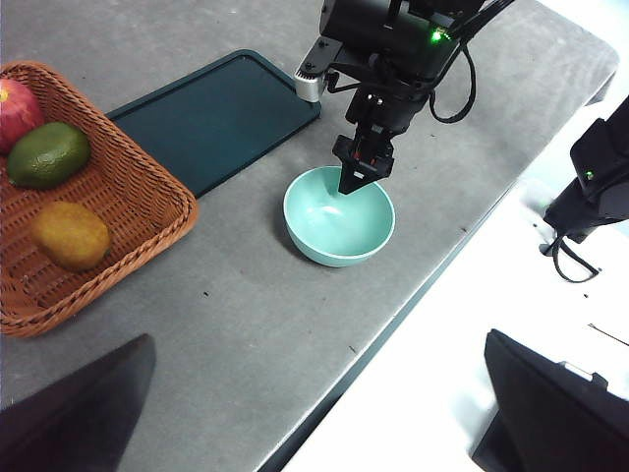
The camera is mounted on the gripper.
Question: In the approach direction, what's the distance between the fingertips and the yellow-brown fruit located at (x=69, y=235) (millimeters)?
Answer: 271 millimeters.

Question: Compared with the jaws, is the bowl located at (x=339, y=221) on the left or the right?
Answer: It's right for the bowl located at (x=339, y=221).

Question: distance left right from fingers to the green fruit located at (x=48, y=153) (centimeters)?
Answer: Something like 27.0 centimeters to the left.

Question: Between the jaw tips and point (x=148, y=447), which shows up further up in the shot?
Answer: In the shot, the jaw tips appear further up.

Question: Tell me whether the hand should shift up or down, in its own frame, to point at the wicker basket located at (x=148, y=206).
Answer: It's down.

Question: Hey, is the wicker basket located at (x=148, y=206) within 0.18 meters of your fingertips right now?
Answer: No

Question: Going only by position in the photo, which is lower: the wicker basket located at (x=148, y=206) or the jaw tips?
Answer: The jaw tips are lower in the photo.

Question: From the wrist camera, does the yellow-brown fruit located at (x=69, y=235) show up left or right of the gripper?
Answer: Easy: left.

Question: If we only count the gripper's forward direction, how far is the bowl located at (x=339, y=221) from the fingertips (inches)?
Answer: 15.2 inches along the approach axis.

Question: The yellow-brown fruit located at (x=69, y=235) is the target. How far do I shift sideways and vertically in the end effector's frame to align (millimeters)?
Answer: Shift 227 millimeters to the left and 69 millimeters down.

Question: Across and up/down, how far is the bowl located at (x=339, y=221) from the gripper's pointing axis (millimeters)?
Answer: Aligning the claw with the bowl located at (x=339, y=221) in the gripper's frame takes 19 millimeters to the right and 94 millimeters down.

